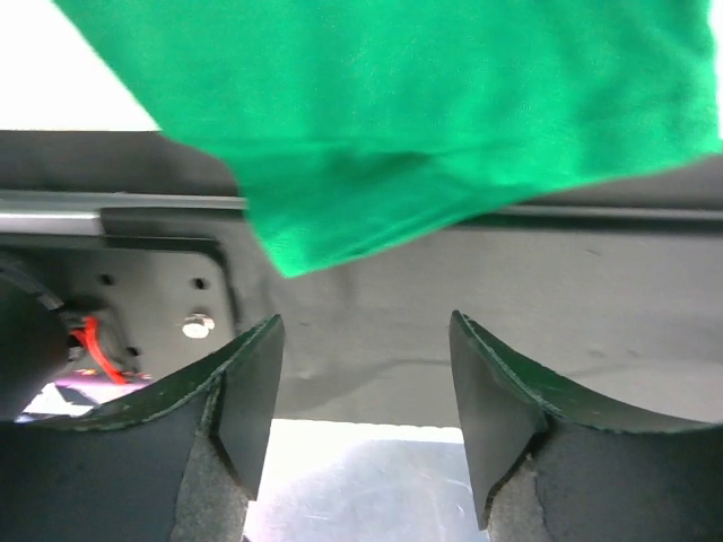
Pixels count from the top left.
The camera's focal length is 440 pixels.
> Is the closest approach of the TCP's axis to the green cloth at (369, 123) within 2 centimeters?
No
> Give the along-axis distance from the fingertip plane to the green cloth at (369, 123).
Approximately 5.5 centimeters
